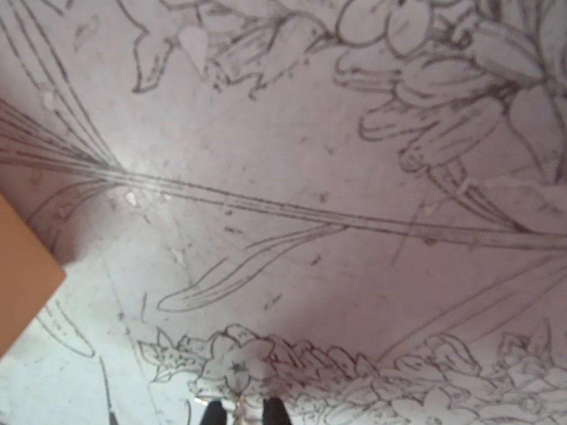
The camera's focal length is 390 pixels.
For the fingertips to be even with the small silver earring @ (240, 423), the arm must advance 1 cm.
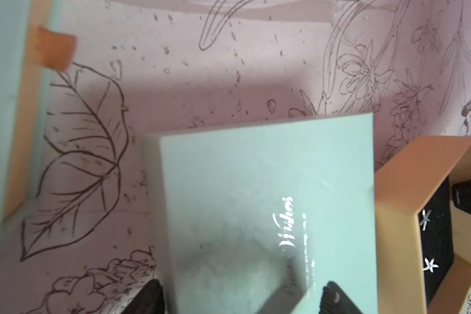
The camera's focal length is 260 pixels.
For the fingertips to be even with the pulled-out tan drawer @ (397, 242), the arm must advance 3 cm.
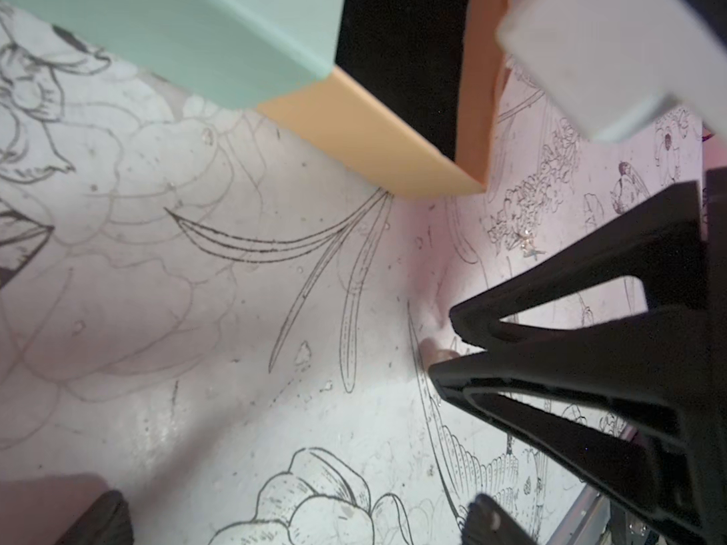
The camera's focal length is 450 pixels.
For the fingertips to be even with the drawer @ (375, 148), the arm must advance 6 cm.
